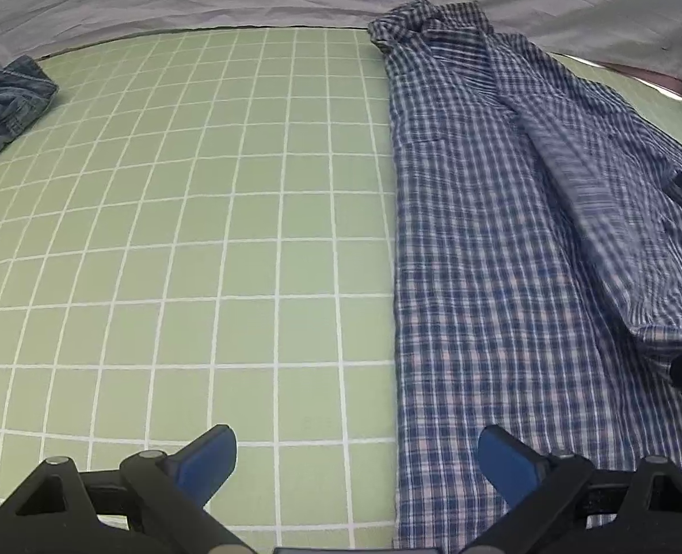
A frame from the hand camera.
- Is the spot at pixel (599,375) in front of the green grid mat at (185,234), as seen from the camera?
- Yes.
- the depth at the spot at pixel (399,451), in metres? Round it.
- 0.22 metres.
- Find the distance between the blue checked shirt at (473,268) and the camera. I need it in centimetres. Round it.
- 28 centimetres.
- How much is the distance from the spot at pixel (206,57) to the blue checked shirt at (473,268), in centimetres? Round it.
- 41 centimetres.
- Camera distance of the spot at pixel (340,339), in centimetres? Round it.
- 26 centimetres.
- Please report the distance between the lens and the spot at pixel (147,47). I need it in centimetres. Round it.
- 49 centimetres.
